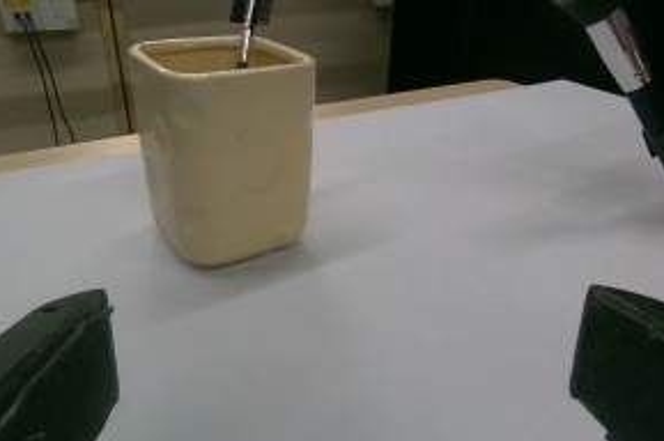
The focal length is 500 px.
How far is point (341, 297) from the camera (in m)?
0.270
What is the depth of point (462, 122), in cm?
50.8
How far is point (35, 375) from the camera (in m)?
0.065
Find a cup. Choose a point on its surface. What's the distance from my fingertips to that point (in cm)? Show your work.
Where the fingertips would meet: pixel (337, 308), depth ≈ 11.4 cm
Cup: pixel (221, 113), depth ≈ 23.3 cm
Forward = object depth - fingertip depth = 23.3 - 11.4 = 11.9 cm
Right of the fingertips ≈ -4.4 cm
Down from the fingertips ≈ -8.3 cm
Straight-line distance = sqrt(forward^2 + right^2 + down^2) = sqrt(11.9^2 + (-4.4)^2 + (-8.3)^2) = 15.2 cm
